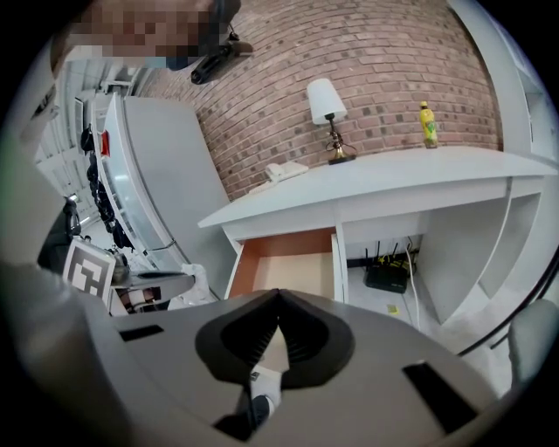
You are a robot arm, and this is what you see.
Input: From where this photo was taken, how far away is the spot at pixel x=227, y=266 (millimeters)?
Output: Roughly 810 mm from the viewpoint.
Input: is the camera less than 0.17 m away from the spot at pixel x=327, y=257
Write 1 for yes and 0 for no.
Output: 0
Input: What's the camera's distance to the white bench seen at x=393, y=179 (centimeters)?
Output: 15.0 cm or so.
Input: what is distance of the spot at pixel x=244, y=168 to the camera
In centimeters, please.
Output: Around 83.7 cm.
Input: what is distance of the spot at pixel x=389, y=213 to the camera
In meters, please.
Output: The camera is 0.213 m from the spot at pixel x=389, y=213.
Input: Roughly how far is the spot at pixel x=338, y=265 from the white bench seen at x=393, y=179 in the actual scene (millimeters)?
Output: roughly 189 mm
